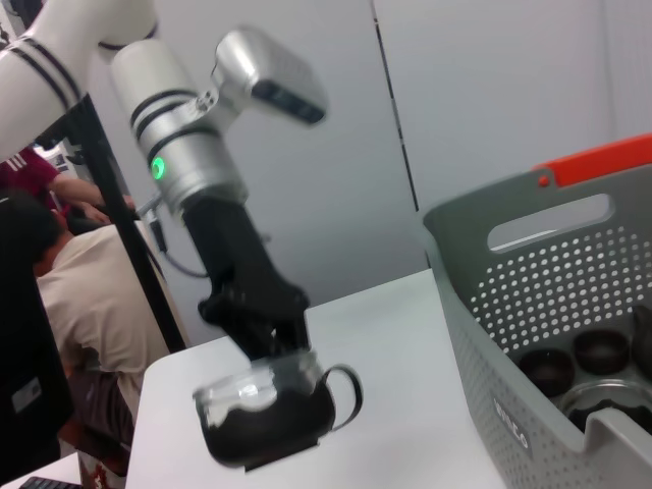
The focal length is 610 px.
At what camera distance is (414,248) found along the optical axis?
0.939m

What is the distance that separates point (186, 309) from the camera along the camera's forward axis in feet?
3.047

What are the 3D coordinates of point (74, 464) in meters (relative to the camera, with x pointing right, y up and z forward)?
(-0.402, -0.337, 0.975)

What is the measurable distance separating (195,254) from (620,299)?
566 mm

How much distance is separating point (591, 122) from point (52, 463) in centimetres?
95.2

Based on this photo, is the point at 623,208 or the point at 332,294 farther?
the point at 332,294

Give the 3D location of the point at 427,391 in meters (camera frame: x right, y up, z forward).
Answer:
(0.092, -0.138, 0.597)

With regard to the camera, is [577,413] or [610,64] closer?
[577,413]

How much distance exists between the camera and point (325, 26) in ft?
2.654

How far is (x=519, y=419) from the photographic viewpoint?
0.369 meters

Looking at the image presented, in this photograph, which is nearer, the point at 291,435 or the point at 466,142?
the point at 291,435

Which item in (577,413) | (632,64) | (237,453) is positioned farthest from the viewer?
(632,64)

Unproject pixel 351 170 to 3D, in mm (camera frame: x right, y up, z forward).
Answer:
(29, 112, 884)

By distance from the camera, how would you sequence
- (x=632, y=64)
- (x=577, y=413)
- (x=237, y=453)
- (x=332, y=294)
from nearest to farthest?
(x=237, y=453) → (x=577, y=413) → (x=632, y=64) → (x=332, y=294)

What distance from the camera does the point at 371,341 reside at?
2.324 ft

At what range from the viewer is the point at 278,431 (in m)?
0.375

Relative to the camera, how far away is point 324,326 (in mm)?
772

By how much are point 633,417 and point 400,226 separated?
48.6 centimetres

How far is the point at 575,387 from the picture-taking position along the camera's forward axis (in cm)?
55.0

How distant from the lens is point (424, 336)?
68.7 centimetres

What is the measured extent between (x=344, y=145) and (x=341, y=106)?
54 millimetres

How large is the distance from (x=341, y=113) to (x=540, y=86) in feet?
0.915

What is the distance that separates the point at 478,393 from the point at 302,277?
0.507m
